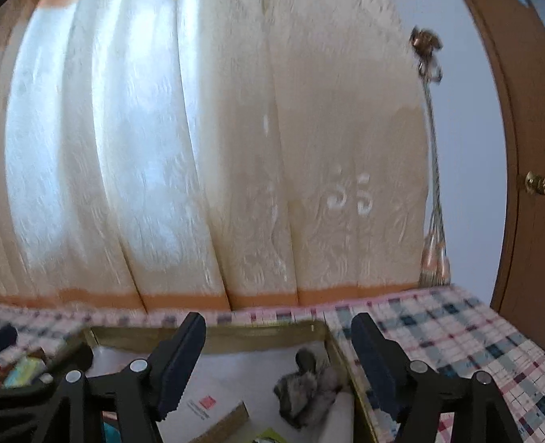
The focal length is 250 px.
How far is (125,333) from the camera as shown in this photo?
22.5 cm

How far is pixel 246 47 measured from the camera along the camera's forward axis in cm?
25.9

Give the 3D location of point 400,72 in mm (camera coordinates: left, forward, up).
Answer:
(-172, 260, 212)

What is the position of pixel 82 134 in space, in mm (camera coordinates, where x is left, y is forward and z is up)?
(276, 264, 137)

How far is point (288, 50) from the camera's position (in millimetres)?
257

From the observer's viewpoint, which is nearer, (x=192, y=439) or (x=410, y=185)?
(x=192, y=439)

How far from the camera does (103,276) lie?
32.6 cm

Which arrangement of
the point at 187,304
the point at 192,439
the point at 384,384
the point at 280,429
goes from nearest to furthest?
the point at 384,384
the point at 192,439
the point at 280,429
the point at 187,304

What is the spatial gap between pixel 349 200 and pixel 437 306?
21.0 cm

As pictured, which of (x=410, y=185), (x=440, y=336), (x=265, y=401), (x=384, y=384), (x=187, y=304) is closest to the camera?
(x=384, y=384)

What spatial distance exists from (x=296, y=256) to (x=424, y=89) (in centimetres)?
38.0

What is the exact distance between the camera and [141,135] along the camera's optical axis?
0.904 feet

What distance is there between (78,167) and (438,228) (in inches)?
23.40

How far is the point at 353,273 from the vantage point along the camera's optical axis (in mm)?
333

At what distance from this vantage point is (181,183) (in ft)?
0.957

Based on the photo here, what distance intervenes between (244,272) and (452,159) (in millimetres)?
423

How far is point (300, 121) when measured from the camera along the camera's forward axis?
0.917 feet

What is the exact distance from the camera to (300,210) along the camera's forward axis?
0.309 m

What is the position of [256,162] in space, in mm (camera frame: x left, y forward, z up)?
(19, 297, 73)

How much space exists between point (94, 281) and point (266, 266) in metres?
0.299

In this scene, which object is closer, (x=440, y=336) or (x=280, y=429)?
(x=280, y=429)

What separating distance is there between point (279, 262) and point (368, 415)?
0.235m

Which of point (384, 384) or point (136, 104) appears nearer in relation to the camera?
point (384, 384)
